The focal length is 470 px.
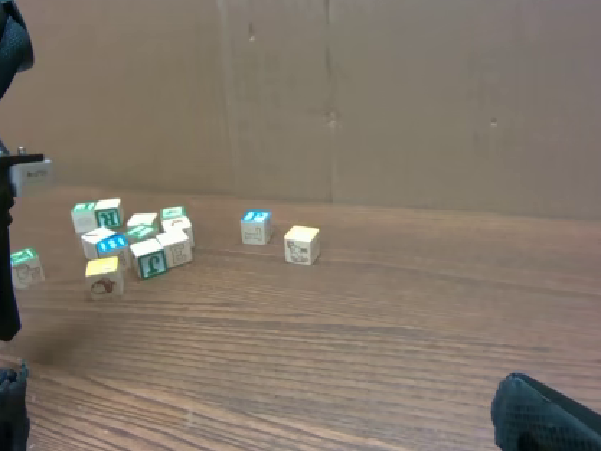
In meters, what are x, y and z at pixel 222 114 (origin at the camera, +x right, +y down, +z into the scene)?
(-0.110, -0.156, 0.650)

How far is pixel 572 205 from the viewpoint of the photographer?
564 mm

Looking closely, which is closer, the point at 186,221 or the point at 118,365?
the point at 118,365

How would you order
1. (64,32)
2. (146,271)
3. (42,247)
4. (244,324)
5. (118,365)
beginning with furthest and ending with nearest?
(64,32) > (42,247) > (146,271) > (244,324) > (118,365)

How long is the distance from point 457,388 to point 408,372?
35mm

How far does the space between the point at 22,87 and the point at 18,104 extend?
40 millimetres

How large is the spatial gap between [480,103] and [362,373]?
0.355 m

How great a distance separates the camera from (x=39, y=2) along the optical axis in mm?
666

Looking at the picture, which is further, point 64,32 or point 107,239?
point 64,32

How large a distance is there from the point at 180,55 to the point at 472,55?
0.372m

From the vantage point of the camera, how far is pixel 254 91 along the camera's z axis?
0.621 m

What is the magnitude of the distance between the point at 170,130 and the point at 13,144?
0.350 metres

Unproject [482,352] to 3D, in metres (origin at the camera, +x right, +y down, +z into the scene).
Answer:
(0.141, 0.099, 0.373)

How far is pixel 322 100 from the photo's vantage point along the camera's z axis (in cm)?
59.9

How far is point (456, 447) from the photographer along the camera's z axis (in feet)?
0.972

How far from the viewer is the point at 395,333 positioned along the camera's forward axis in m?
0.396

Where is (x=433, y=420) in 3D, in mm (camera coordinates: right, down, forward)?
(88, 129, 316)

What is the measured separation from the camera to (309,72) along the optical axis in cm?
59.0

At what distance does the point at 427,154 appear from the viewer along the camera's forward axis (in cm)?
59.0

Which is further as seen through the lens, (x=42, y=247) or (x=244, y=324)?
(x=42, y=247)

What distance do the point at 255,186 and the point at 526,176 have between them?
351 mm

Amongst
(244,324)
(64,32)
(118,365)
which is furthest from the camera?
(64,32)

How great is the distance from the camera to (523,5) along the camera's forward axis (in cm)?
49.6
